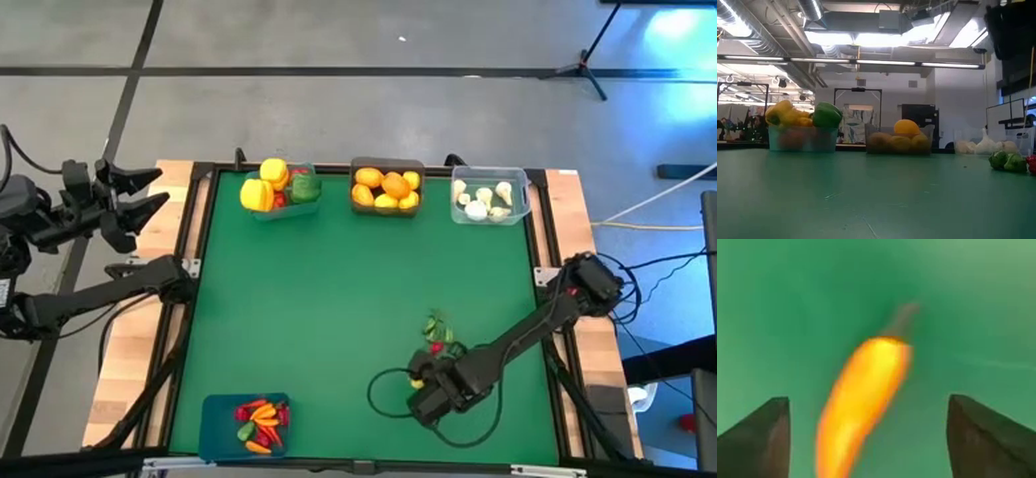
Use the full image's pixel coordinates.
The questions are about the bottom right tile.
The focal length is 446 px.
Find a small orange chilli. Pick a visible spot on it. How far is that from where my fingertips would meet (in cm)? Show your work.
Where the fingertips would meet: at (873, 416), depth ≈ 10.9 cm
Small orange chilli: at (859, 407), depth ≈ 13.5 cm
Ahead = object depth - fingertip depth = 13.5 - 10.9 = 2.6 cm
Right of the fingertips ≈ -0.1 cm
Down from the fingertips ≈ 0.2 cm
Distance = sqrt(ahead^2 + right^2 + down^2) = sqrt(2.6^2 + (-0.1)^2 + 0.2^2) = 2.6 cm
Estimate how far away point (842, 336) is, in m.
0.142
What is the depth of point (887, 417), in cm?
14.7
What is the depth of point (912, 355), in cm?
14.1
